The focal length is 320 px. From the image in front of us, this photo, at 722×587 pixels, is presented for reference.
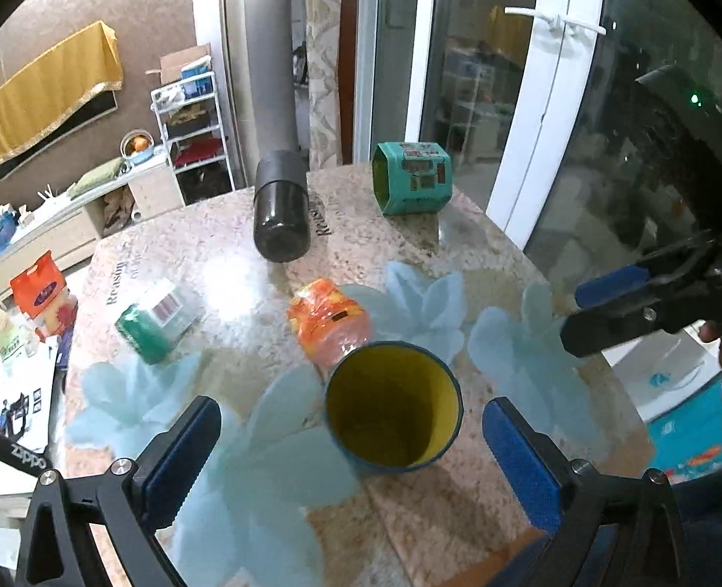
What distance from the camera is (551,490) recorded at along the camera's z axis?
0.192 feet

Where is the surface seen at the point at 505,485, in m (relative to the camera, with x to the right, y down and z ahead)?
(0.132, 0.170, 0.222)

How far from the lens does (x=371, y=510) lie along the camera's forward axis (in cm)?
21.1

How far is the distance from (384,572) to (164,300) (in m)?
0.318

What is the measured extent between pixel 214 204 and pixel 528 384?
0.527 meters

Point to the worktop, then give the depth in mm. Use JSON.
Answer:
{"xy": [491, 512], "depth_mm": 206}

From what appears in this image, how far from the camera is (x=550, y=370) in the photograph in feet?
0.977

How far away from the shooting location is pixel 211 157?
1.434 metres

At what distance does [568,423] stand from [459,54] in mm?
2098

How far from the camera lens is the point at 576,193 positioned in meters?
0.723

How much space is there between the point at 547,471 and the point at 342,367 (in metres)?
0.127

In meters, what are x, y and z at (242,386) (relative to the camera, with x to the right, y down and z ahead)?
(-0.114, 0.089, 0.278)

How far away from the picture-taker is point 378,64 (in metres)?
1.317

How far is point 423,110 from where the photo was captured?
3.423ft

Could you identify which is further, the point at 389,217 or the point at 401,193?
the point at 389,217

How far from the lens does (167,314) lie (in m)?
0.269

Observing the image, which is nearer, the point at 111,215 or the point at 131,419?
the point at 131,419

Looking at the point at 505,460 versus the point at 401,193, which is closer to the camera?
the point at 505,460
